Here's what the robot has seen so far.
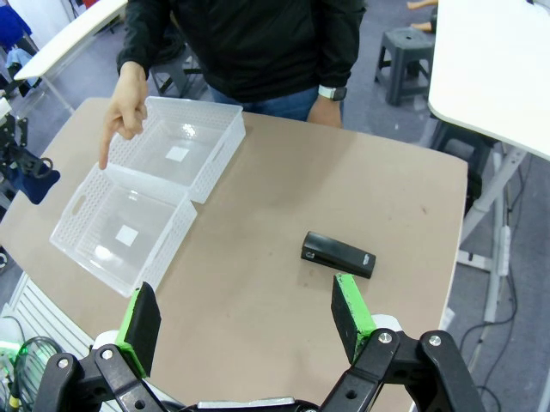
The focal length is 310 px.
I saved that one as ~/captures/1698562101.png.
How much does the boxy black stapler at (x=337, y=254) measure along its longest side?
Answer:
113 millimetres.
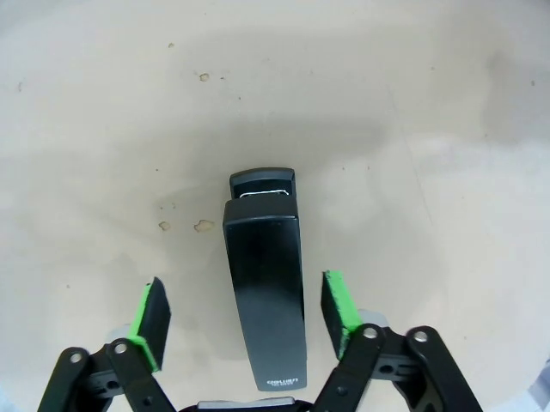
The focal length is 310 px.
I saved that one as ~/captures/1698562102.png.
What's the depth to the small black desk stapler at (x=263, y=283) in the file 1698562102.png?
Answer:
117 millimetres.
